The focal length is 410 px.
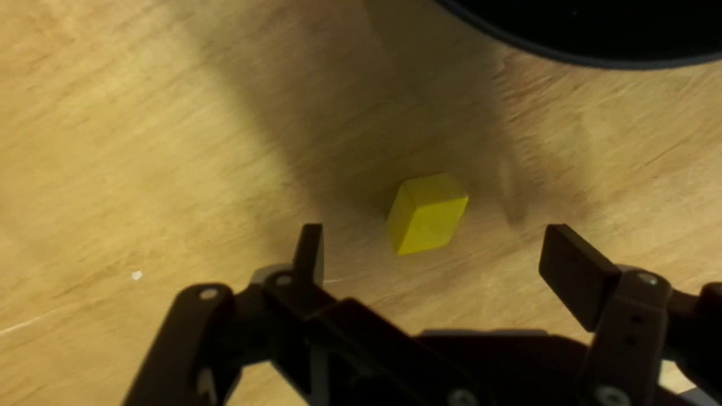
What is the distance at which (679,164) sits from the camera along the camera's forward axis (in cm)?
17.8

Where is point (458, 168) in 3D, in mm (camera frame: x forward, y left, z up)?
(172, -40, 15)

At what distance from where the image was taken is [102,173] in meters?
0.163

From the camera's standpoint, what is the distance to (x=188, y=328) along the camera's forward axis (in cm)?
9.3

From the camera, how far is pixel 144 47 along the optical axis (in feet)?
0.477

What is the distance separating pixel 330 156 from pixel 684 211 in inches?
6.37

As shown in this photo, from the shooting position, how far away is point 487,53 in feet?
0.504

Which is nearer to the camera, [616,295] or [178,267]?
[616,295]

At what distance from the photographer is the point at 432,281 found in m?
0.195

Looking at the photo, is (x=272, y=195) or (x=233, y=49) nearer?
(x=233, y=49)

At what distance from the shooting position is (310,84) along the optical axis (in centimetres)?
15.4

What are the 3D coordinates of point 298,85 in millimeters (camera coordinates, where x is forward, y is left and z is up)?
(154, 24, 45)

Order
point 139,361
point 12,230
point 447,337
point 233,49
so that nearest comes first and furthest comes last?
point 447,337, point 233,49, point 12,230, point 139,361

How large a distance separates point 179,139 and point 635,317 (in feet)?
0.512

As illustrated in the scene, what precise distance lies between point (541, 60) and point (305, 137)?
3.72 inches

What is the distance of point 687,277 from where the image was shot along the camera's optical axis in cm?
20.4

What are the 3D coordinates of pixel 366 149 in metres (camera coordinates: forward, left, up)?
(0.166, -0.002, 0.022)

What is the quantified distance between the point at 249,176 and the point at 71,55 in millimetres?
73

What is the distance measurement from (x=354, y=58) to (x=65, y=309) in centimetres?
17.0

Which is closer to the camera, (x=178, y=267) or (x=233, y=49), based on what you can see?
(x=233, y=49)

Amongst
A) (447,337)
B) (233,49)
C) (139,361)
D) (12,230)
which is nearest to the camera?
(447,337)

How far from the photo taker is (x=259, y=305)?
111 mm

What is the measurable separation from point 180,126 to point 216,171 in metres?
0.022
